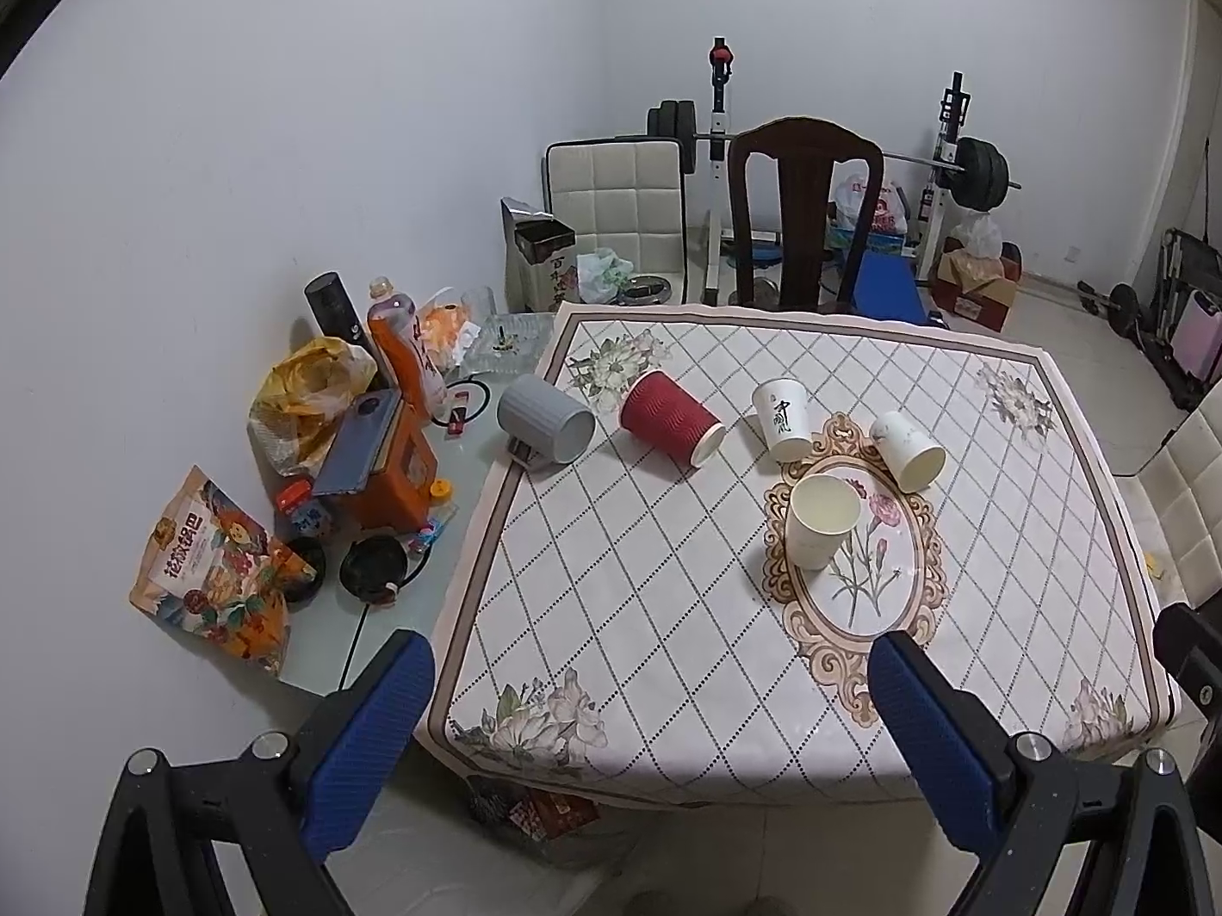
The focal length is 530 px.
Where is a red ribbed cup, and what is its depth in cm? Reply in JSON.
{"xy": [660, 410], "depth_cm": 61.6}
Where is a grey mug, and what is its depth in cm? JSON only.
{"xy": [555, 425], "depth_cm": 61.0}
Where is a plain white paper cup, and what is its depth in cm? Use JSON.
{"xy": [779, 402], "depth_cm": 62.5}
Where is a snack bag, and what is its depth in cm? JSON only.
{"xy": [210, 577], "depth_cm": 41.5}
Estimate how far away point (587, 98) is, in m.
1.61
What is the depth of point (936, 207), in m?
1.87
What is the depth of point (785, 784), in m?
0.42
